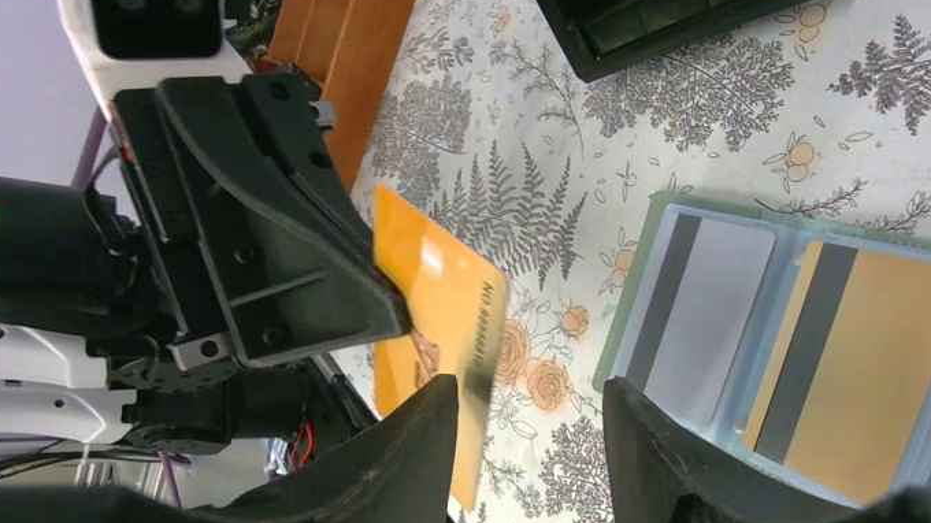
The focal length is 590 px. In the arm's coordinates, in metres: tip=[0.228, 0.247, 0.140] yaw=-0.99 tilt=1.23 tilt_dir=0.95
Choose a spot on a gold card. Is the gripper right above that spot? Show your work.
Gold card: pixel (875, 301)
Going straight down, the gripper lands at: (529, 388)
Offset right in the picture ≈ 0.047 m
Offset up in the picture ≈ 0.034 m
Picture right, in the arm's axes = (cos(yaw), sin(yaw)) = (cos(-0.99), sin(-0.99)) = (0.549, -0.836)
Picture up, in the arm's axes = (-sin(yaw), cos(yaw)) = (0.836, 0.549)
Move = offset right · picture right + offset up · picture up = 0.047 · (0.549, -0.836) + 0.034 · (0.836, 0.549) = (0.054, -0.021) m
Target = tip + move = (0.228, 0.247) + (0.054, -0.021) = (0.282, 0.226) m
Length of the move = √(0.054² + (-0.021)²) = 0.058 m
Lined up (within 0.02 m)? 0.058 ≥ 0.02, so no
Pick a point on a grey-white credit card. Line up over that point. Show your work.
Grey-white credit card: pixel (709, 253)
Going straight down, the gripper lands at: (529, 388)
Offset right in the picture ≈ -0.015 m, ignoring height (the point only appears right of the landing spot because of the viewpoint)
Offset up in the picture ≈ 0.065 m
Picture right, in the arm's axes = (cos(yaw), sin(yaw)) = (cos(-0.99), sin(-0.99)) = (0.549, -0.836)
Picture up, in the arm's axes = (-sin(yaw), cos(yaw)) = (0.836, 0.549)
Move = offset right · picture right + offset up · picture up = -0.015 · (0.549, -0.836) + 0.065 · (0.836, 0.549) = (0.046, 0.048) m
Target = tip + move = (0.228, 0.247) + (0.046, 0.048) = (0.274, 0.295) m
Length of the move = √(0.046² + 0.048²) = 0.066 m
Lined up before the move (within 0.02 m)? 0.066 ≥ 0.02, so no
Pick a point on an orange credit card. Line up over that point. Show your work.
Orange credit card: pixel (452, 285)
Going straight down, the gripper lands at: (529, 388)
Offset right in the picture ≈ -0.006 m
Offset up in the picture ≈ 0.024 m
Picture right, in the arm's axes = (cos(yaw), sin(yaw)) = (cos(-0.99), sin(-0.99)) = (0.549, -0.836)
Picture up, in the arm's axes = (-sin(yaw), cos(yaw)) = (0.836, 0.549)
Move = offset right · picture right + offset up · picture up = -0.006 · (0.549, -0.836) + 0.024 · (0.836, 0.549) = (0.017, 0.018) m
Target = tip + move = (0.228, 0.247) + (0.017, 0.018) = (0.245, 0.265) m
Length of the move = √(0.017² + 0.018²) = 0.025 m
Lined up before the move (within 0.02 m)? 0.025 ≥ 0.02, so no
